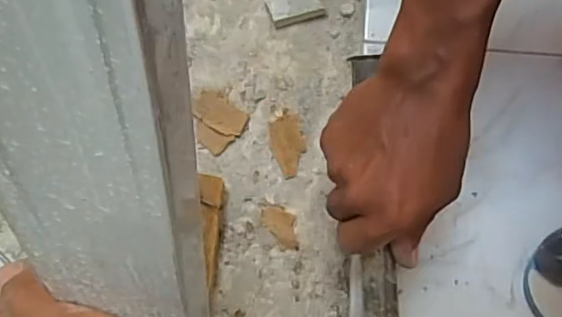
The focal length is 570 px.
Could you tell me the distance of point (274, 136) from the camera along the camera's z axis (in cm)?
48.2

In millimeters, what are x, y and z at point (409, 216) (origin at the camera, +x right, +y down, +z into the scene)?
(73, 33, 325)

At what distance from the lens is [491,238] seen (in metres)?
0.459

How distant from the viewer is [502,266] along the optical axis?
0.458m

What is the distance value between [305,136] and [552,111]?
20.6cm

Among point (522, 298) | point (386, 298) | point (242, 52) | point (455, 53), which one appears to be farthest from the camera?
point (242, 52)

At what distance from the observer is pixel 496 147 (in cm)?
47.0

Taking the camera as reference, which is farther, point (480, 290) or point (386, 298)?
point (480, 290)

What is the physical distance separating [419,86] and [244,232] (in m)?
0.214

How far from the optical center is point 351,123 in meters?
0.336

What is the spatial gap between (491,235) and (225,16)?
0.289 meters

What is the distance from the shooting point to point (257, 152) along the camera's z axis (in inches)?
18.90

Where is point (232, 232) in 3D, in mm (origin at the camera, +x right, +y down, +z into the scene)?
(-40, 61, 472)

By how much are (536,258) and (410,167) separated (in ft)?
0.603

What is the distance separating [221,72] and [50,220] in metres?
0.288

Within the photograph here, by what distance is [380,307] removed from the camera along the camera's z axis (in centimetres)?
36.9

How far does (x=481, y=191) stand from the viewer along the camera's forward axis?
0.464m

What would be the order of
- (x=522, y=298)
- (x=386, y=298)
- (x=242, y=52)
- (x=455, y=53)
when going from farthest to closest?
(x=242, y=52)
(x=522, y=298)
(x=386, y=298)
(x=455, y=53)

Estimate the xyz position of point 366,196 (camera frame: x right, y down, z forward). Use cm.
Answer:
(4.9, 2.2, 32.7)

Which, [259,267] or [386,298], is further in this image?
[259,267]

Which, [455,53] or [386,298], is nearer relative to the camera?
[455,53]

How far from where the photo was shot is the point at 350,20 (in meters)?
0.504

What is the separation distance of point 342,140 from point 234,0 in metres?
0.225
